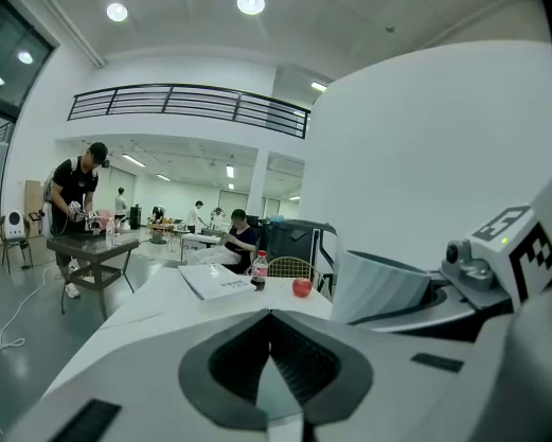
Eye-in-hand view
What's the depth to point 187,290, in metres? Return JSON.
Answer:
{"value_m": 0.477}
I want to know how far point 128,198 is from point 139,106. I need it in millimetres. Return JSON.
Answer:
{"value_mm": 3624}
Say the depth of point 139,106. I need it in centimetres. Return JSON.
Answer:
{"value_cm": 239.9}
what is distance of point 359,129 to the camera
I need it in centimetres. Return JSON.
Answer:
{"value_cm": 171.0}
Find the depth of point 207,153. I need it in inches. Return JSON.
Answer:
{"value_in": 144.0}
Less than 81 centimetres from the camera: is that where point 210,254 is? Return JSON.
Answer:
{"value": false}
